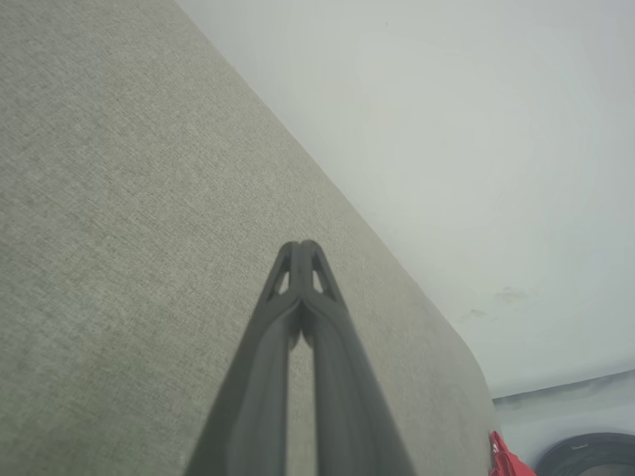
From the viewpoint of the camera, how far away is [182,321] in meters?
0.180

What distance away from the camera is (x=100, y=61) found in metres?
0.214

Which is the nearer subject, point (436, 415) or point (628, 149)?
point (436, 415)

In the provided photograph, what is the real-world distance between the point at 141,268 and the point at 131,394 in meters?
0.063

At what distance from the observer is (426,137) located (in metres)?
0.607

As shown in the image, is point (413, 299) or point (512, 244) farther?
point (512, 244)

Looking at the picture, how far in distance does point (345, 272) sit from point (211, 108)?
0.682ft

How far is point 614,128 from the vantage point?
0.574 metres

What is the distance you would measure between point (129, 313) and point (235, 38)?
52.8cm

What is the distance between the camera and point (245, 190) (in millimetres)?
276

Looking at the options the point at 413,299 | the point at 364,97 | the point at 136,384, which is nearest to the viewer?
the point at 136,384

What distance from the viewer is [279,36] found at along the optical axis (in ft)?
1.712

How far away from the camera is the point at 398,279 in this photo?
0.464 meters

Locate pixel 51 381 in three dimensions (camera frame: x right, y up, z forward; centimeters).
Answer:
(-10.7, -5.8, 12.7)

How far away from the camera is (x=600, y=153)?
601 millimetres

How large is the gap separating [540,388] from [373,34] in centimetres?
118.9

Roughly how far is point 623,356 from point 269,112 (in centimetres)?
120.7

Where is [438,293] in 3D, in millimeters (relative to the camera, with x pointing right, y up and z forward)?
(312, -142, 855)

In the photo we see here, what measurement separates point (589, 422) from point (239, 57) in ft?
4.296

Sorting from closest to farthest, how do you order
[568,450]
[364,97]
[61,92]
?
[61,92] < [364,97] < [568,450]

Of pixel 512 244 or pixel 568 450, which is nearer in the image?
pixel 512 244

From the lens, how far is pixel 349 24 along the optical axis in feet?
1.654

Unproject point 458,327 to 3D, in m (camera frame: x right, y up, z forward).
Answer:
(0.395, -0.252, 0.930)
